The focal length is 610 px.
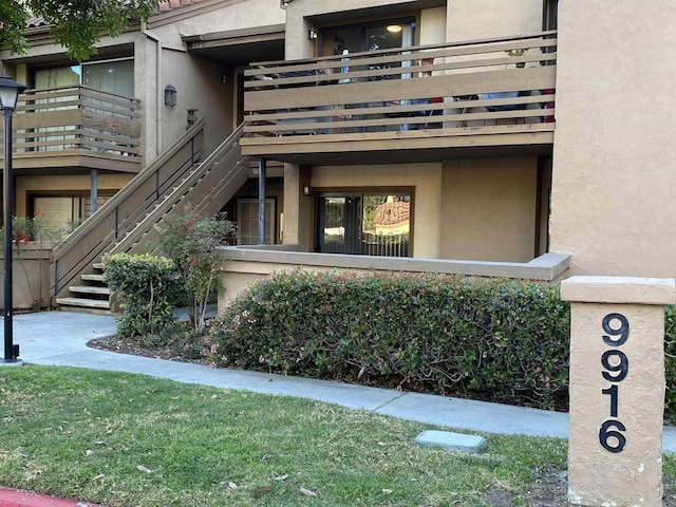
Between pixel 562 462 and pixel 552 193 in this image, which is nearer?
pixel 562 462

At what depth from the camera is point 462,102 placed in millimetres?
9594

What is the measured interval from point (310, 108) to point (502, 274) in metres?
5.45

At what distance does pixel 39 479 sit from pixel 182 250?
5.21m

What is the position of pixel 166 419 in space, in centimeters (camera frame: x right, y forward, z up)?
(-150, 531, -146)

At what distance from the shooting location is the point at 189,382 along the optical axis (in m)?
6.76

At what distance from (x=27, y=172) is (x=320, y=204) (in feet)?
27.2

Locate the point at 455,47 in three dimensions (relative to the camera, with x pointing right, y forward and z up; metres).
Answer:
(2.03, 10.43, 3.56)

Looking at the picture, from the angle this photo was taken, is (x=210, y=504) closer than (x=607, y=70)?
Yes

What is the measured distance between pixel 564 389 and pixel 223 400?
3.40m

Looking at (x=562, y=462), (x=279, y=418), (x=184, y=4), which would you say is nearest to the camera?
(x=562, y=462)

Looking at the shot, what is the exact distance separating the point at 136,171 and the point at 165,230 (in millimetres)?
6082

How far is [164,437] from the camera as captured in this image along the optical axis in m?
4.82

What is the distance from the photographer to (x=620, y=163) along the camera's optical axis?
28.5ft

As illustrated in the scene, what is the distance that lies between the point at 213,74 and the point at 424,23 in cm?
684

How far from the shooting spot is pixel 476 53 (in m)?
9.77

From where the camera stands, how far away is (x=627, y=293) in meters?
3.68

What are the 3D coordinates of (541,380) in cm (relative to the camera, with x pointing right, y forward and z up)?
(203, 605, -127)

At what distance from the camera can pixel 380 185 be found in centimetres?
1227

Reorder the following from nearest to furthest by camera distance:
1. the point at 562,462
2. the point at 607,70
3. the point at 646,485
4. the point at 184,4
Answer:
the point at 646,485 → the point at 562,462 → the point at 607,70 → the point at 184,4

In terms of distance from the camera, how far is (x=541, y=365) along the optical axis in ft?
19.8

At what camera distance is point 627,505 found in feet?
12.1

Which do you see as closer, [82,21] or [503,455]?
[503,455]
